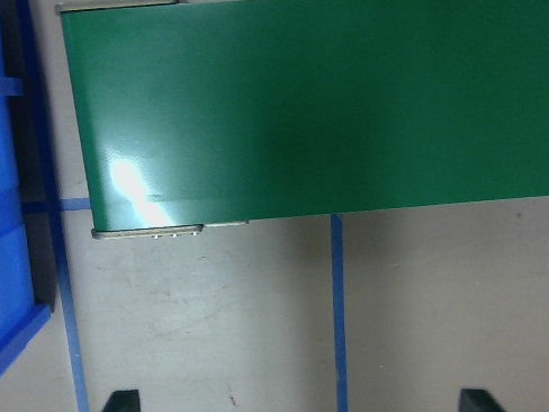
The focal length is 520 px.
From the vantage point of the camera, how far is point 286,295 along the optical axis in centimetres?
46.7

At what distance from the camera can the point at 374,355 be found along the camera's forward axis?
483 millimetres

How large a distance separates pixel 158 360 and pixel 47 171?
0.635 ft

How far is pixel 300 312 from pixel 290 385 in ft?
0.240

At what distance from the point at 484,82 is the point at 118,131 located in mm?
258

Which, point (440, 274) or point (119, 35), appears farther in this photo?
point (440, 274)

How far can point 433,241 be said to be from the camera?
464mm

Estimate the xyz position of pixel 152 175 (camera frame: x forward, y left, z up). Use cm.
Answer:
(36.9, 8.7, 2.2)

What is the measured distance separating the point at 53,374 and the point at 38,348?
0.092 feet

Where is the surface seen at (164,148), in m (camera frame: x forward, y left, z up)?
(0.365, 0.077, 0.041)

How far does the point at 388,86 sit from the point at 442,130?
50 mm

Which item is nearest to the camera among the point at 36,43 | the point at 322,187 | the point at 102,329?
the point at 322,187

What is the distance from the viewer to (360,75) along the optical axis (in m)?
0.363

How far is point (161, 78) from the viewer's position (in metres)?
0.355

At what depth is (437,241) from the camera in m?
0.464

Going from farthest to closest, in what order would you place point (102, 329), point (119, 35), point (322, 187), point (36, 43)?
point (102, 329), point (36, 43), point (322, 187), point (119, 35)

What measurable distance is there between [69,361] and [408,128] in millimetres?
356

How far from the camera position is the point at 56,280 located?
45.2cm

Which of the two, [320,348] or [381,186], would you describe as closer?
[381,186]

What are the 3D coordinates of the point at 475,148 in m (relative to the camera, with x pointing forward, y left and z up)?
(0.378, -0.144, 0.042)

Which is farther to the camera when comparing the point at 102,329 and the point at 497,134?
the point at 102,329

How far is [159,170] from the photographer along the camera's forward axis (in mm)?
368

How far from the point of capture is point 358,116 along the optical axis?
1.211 feet
